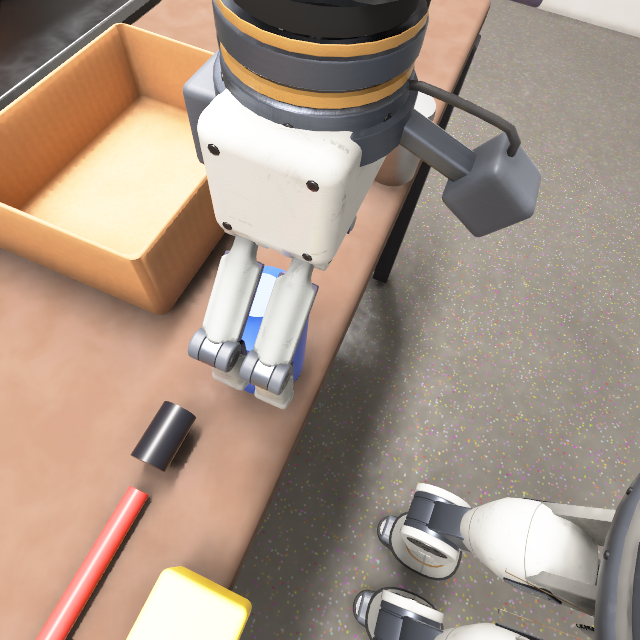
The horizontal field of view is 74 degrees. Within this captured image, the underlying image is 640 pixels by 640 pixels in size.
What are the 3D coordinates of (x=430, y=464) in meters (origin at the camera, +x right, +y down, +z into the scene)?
(0.295, 0.386, 1.132)

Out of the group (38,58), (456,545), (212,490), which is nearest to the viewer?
(212,490)

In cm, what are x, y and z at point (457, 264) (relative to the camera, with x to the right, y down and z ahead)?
(47.4, -19.1, 146.0)

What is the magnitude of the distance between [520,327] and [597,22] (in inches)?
82.39

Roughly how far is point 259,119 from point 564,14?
3.07 m

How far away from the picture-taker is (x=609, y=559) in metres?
0.27

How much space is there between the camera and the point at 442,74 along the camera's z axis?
61.0 cm

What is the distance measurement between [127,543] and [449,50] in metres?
0.74

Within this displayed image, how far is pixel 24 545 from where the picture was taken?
299 millimetres

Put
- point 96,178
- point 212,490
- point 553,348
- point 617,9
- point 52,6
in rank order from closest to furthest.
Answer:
point 212,490
point 96,178
point 52,6
point 553,348
point 617,9

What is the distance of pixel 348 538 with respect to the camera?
40.67 inches

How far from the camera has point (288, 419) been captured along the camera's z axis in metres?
0.36

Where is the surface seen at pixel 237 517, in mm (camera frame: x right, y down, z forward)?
(-62, 148, 318)

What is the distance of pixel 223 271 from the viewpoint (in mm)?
182

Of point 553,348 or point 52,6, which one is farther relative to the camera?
point 553,348

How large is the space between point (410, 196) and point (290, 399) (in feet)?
3.07

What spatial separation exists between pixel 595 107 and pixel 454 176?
7.792 ft

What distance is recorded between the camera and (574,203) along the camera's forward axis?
1.65 meters

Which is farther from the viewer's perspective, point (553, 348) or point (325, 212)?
point (553, 348)

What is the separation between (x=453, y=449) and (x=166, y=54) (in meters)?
1.08

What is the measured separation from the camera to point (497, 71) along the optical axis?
2.04m

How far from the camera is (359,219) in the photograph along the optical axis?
46.7cm

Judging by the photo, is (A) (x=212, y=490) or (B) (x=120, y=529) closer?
(B) (x=120, y=529)
